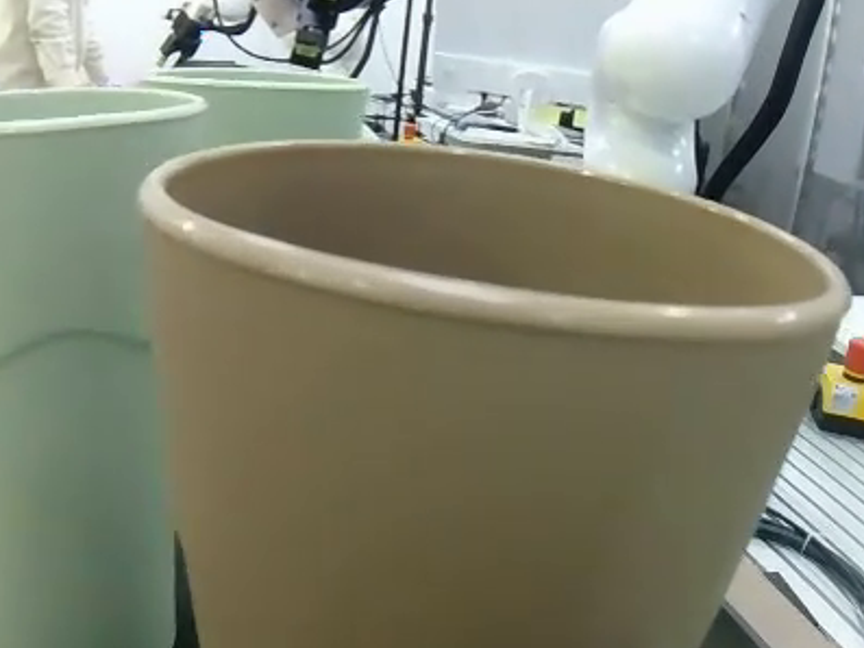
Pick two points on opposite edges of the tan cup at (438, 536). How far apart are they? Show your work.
Physical size ≈ 5.9 cm
Endpoints: (179, 536), (749, 536)
Size in pixels = 749 - 179 = 570 px
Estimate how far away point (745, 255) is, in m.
0.094
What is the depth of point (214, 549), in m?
0.075
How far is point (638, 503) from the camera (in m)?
0.063
